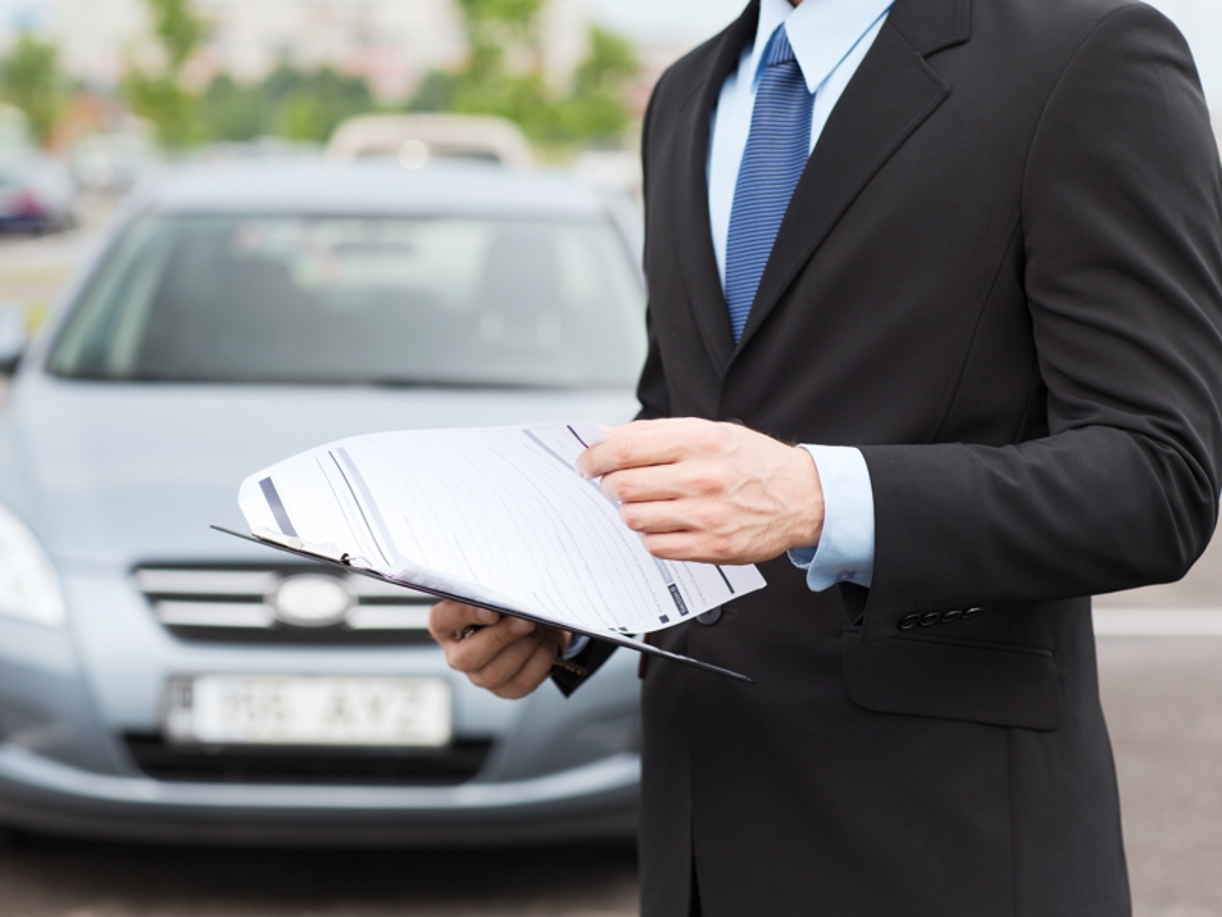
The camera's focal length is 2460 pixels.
Q: Between point (1186, 182) and point (294, 638), how far is it (feet)?
A: 8 ft
Q: Let me know the depth of point (1186, 182). Answer in feet.
A: 8 ft
Q: From this vantage point, how far off is the license plate @ (309, 709) (feet)?
A: 14 ft
Q: How far is point (43, 706) from me, looking through this camera (feet)?
A: 14 ft
Q: Depth estimate for the front grille @ (307, 764), please. Answer in feet.
A: 14 ft
Q: For this image, determine the depth of point (294, 638). Answer in feet.
A: 15 ft
Q: What is the direct line distance between point (43, 706) and point (949, 87) (feet)?
A: 8 ft
Q: i need the depth for point (949, 87)
Answer in feet.
A: 9 ft
